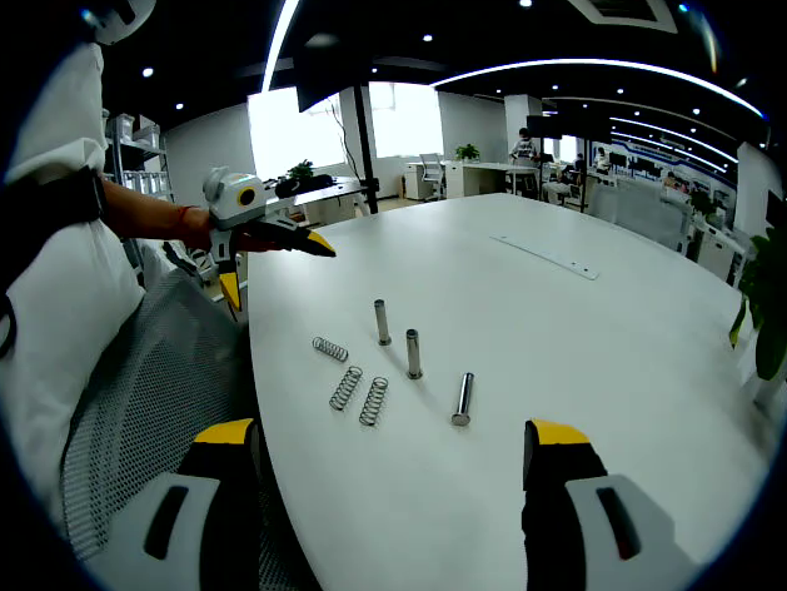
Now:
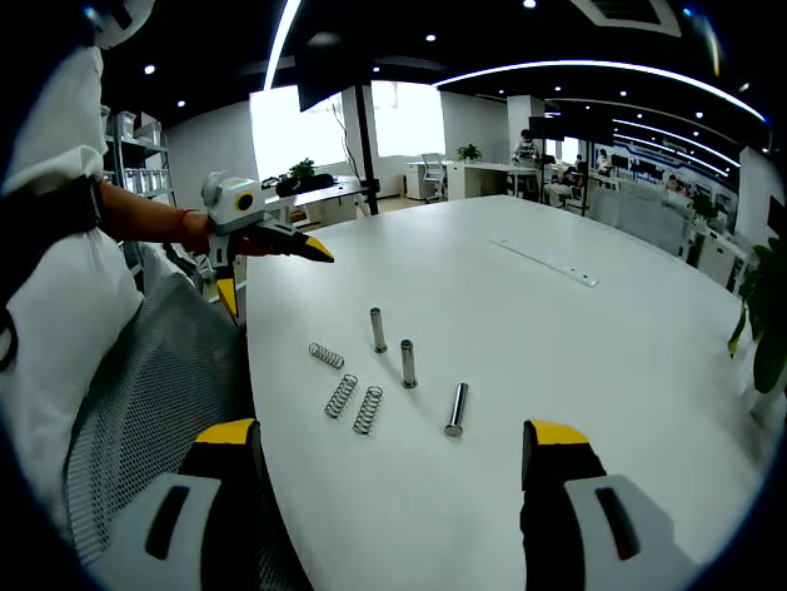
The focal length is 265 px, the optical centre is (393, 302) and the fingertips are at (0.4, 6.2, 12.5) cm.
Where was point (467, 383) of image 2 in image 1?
[472, 373]
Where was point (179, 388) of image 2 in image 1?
[180, 386]
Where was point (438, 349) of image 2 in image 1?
[441, 343]
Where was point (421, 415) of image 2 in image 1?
[426, 405]
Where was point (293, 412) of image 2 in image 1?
[297, 405]
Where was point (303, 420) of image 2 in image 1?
[307, 413]
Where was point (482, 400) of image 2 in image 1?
[485, 391]
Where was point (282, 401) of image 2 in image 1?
[286, 395]
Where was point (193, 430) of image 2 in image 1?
[194, 428]
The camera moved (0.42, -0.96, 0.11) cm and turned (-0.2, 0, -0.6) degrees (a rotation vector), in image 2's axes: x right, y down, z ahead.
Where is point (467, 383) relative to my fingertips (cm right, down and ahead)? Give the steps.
In image 1: (472, 373)
Lens distortion: small
With the camera's turn undone = (472, 373) rotated by (0.2, 0, 0.6) degrees = (471, 373)
Parallax in y = 373 - 383 = -10 px
Pixels from centre = 373 - 302 = 71 px
Depth = (focal length * move down - pixels from centre * move ahead) / parallax = (265 * (-0.96) - 71 * 0.11) / (-10) = (-254.4 - 7.81) / (-10) = -262.21 / (-10) = 26.2 cm
Right of the camera ~ 7.7 cm
Down from the camera ~ 8.5 cm
Offset = (right, down, depth) - fingertips = (7.7, 8.5, 26.2) - (0.4, 6.2, 12.5) = (7.3, 2.3, 13.7) cm
Is that point where the fingertips would close? no
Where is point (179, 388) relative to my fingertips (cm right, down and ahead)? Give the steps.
In image 1: (180, 386)
Lens distortion: too large to triangulate
Depth ~ 20.4 cm
Right of the camera ~ -22.9 cm
Down from the camera ~ 9.2 cm
Offset = (right, down, depth) - fingertips = (-22.9, 9.2, 20.4) - (0.4, 6.2, 12.5) = (-23.3, 3.0, 7.9) cm
Is that point where the fingertips would close? no
